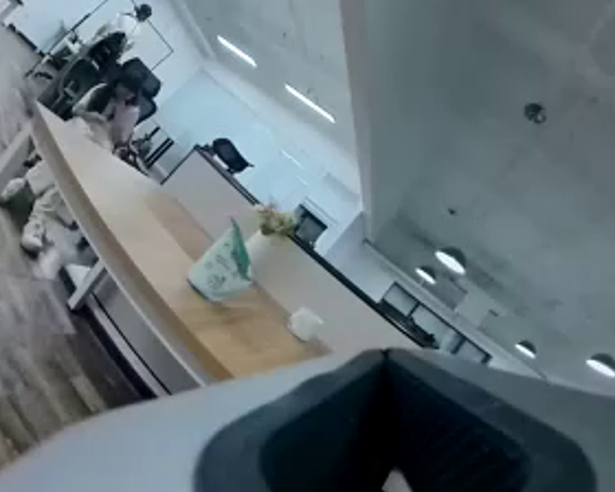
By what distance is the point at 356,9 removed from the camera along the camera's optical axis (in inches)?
60.45

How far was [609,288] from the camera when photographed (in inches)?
143.82

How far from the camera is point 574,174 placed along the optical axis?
2798 mm

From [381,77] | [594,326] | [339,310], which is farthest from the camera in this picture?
[594,326]

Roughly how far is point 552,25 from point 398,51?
1.350 m

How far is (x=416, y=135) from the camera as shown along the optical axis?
3.782 meters

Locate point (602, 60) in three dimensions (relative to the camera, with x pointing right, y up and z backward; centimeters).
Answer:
(226.9, 140.2, -166.0)

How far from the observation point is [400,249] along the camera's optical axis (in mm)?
6559

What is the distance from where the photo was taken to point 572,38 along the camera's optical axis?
5.701 feet

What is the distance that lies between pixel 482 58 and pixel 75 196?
11.210 feet

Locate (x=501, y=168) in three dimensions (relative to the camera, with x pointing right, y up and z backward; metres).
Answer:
(2.491, 0.963, -3.693)

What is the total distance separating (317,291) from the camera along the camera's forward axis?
1.380 m

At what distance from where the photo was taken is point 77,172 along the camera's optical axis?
0.768m

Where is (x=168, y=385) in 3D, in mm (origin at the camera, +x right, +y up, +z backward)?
(-598, -595, -1391)

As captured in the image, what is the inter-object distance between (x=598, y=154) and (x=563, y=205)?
41.22 inches

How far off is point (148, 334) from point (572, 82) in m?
3.496

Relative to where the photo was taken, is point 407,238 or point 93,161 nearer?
point 93,161

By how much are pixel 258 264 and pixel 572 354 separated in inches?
284.14

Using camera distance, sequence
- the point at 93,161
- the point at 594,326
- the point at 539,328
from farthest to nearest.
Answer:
the point at 539,328 > the point at 594,326 > the point at 93,161

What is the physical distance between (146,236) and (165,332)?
1.014ft

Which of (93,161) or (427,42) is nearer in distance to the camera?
(93,161)

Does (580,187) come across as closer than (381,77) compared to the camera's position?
No

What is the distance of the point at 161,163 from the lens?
620.3cm
